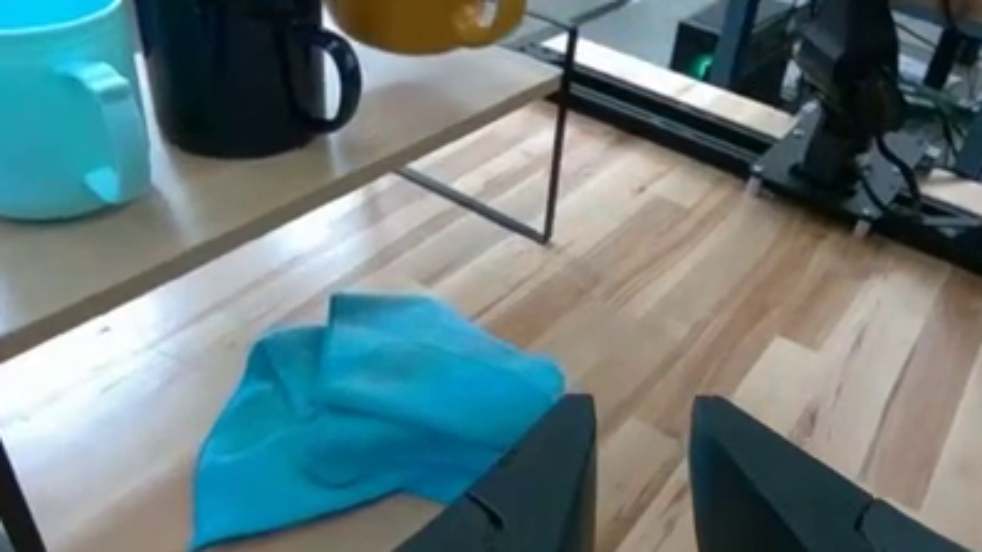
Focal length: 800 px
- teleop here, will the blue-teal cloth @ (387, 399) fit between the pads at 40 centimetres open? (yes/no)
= Yes
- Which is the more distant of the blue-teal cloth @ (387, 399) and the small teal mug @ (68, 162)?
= blue-teal cloth
